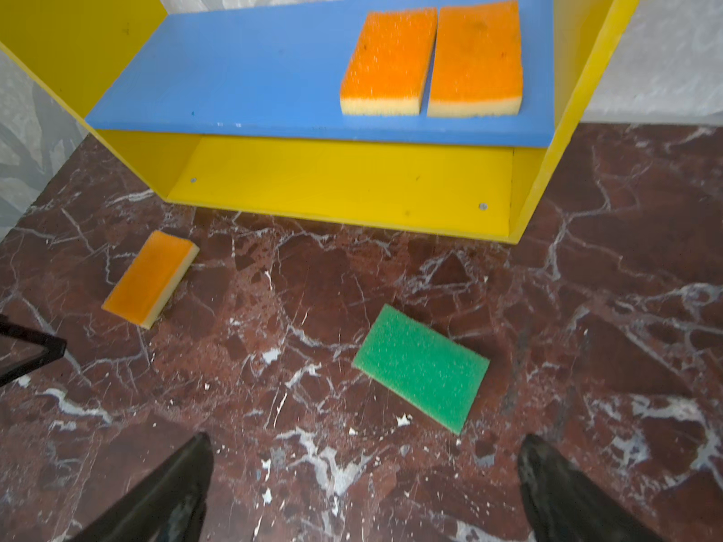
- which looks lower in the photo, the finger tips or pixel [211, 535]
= pixel [211, 535]
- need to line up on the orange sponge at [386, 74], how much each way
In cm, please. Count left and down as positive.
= (-1.8, -11.3)
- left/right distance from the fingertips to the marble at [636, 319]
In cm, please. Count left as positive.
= -26.5
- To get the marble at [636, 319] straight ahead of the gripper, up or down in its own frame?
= down
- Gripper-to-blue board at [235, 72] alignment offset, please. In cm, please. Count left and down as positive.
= (+14.6, -12.3)
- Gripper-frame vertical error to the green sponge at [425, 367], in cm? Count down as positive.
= +11.7
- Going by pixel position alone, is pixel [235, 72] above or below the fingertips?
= above
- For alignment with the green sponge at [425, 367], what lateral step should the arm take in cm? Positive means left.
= -5.8
